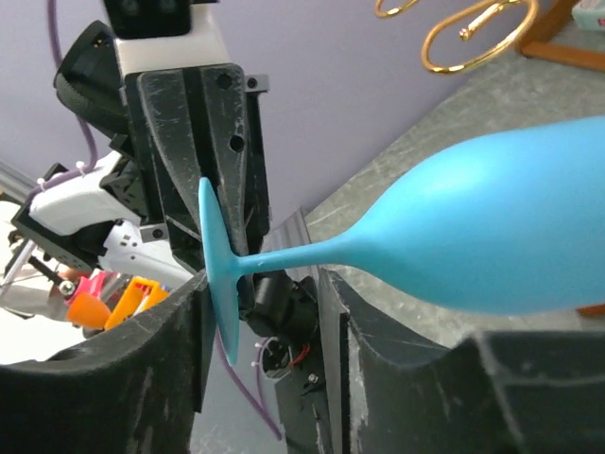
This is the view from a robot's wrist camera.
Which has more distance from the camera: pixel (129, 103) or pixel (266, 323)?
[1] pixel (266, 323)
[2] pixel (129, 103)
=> 1
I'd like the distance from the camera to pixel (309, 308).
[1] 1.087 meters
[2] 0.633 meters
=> 2
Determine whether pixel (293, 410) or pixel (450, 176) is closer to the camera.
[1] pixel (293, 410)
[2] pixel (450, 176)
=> 2
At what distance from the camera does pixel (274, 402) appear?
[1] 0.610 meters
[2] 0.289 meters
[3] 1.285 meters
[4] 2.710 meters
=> 1
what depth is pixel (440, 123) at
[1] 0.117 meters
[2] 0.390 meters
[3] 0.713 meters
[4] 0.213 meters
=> 3
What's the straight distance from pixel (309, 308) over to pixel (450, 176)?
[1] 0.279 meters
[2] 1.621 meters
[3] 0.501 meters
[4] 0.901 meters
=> 3
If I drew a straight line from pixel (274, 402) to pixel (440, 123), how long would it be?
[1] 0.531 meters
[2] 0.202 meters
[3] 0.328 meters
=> 1
